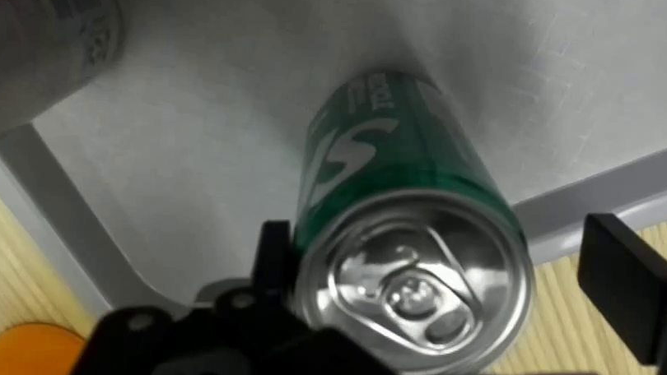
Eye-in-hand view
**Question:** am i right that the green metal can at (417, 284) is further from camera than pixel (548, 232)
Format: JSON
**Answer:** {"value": false}

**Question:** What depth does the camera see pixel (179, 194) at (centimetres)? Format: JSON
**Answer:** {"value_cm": 24.6}

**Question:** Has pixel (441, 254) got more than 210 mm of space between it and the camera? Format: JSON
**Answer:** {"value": false}

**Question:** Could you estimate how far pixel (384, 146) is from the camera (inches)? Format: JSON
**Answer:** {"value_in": 6.0}

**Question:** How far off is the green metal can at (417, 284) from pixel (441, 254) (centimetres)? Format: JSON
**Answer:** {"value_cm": 0.9}

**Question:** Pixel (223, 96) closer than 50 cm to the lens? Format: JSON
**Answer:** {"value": true}

